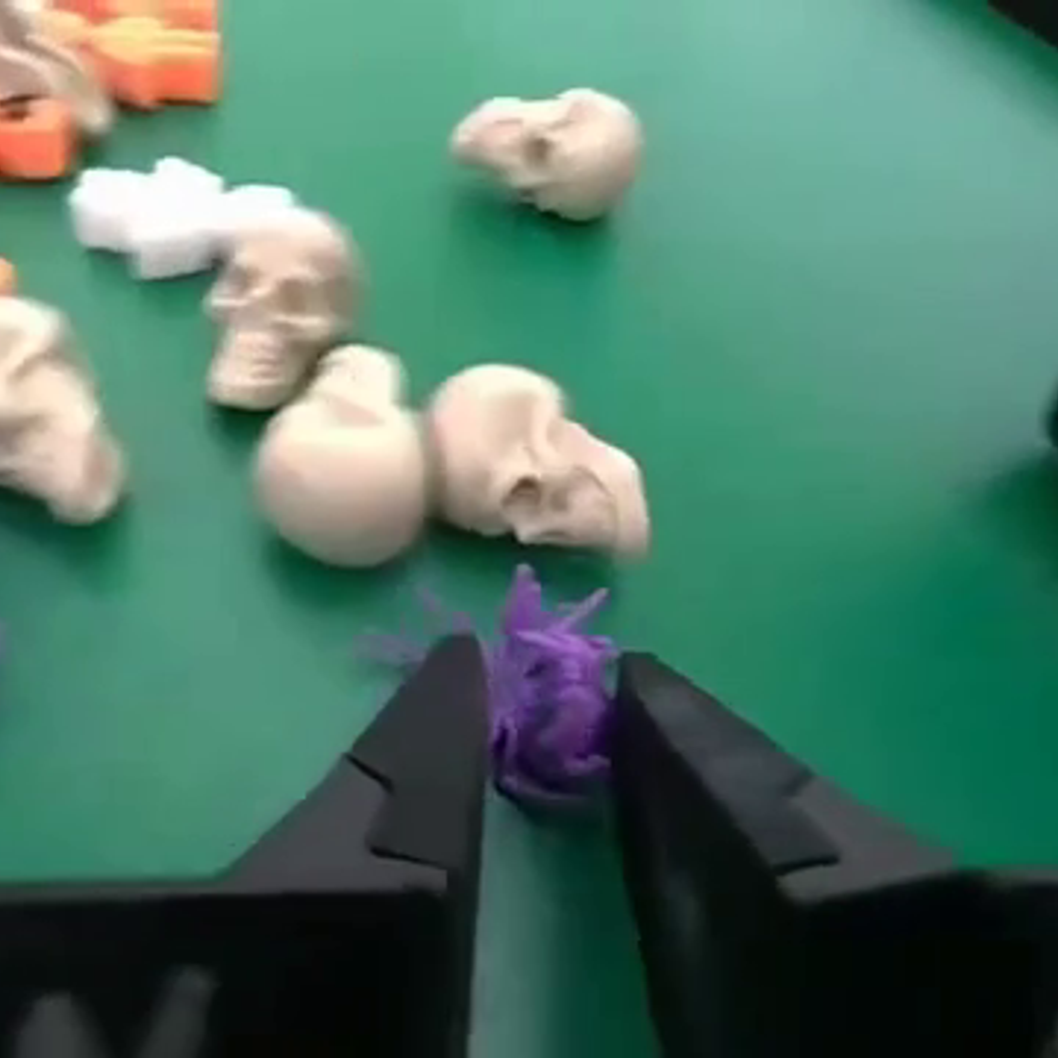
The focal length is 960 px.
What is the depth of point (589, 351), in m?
0.162
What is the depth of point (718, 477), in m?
0.149
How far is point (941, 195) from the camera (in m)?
0.207
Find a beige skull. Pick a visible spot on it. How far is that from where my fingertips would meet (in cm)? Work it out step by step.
Where the fingertips would meet: pixel (547, 693), depth ≈ 10.9 cm
Beige skull: pixel (542, 462), depth ≈ 12.3 cm
Forward = object depth − fingertip depth = 12.3 − 10.9 = 1.4 cm
Right of the fingertips ≈ 0.1 cm
Down from the fingertips ≈ -2.7 cm
Total distance = √(forward² + right² + down²) = √(1.4² + 0.1² + (-2.7)²) = 3.0 cm
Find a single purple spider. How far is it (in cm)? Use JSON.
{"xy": [536, 639], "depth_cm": 11.7}
